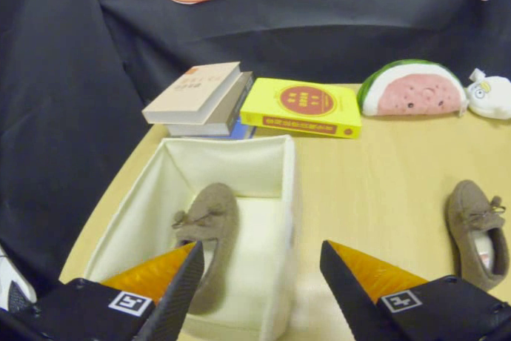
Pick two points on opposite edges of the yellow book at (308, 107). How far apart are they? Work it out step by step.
True size: about 25.8 cm
Edge pixels: (246, 99), (359, 114)
Size in pixels = sqrt((359 - 246)^2 + (114 - 99)^2) = 114 px
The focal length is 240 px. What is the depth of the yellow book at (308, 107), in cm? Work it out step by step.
Depth = focal length * true size / size in pixels = 240 * 25.8 / 114 = 54.3 cm
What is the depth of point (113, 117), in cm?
84.6
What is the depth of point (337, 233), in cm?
31.9
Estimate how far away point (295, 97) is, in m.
0.547
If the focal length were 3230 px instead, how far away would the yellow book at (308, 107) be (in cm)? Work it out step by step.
Depth = focal length * true size / size in pixels = 3230 * 25.8 / 114 = 731.0 cm
